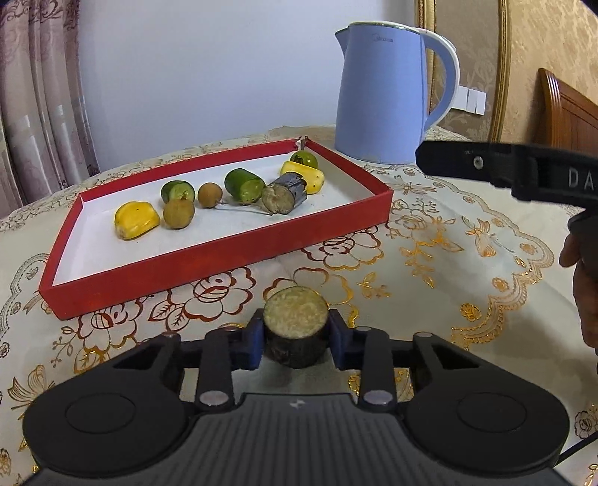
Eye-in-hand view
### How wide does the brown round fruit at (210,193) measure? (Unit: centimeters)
About 2.7 cm.

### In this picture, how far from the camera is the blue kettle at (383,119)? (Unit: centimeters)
About 37.3 cm from the camera.

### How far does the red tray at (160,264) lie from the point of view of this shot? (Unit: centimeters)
17.5 cm from the camera.

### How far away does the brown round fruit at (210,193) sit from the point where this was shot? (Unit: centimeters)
27.3 cm from the camera.

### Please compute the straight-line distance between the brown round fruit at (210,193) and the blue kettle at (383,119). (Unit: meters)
It comes to 0.275 m.

